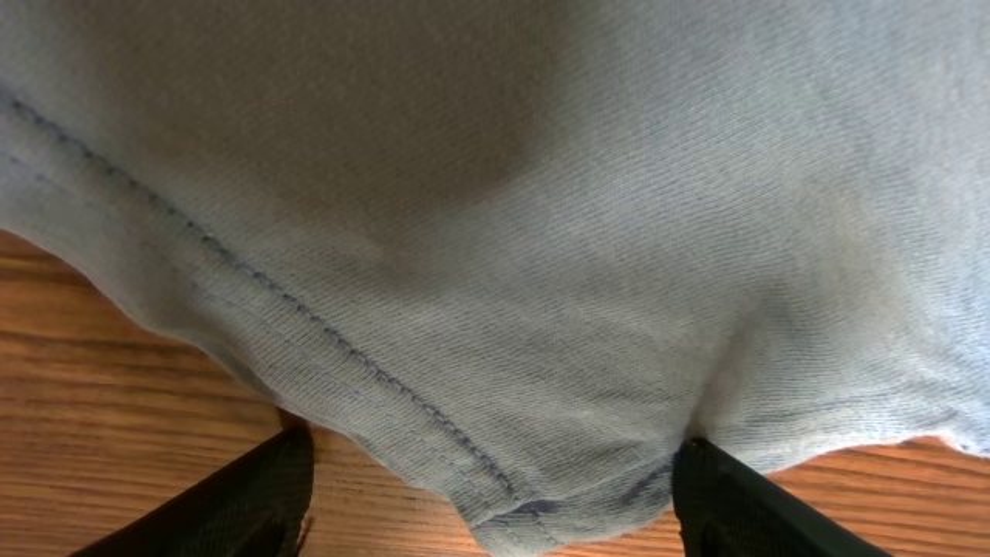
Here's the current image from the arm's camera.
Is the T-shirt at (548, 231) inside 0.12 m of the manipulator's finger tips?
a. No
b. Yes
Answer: b.
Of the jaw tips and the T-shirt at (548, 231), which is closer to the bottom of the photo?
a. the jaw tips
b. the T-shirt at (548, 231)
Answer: a.
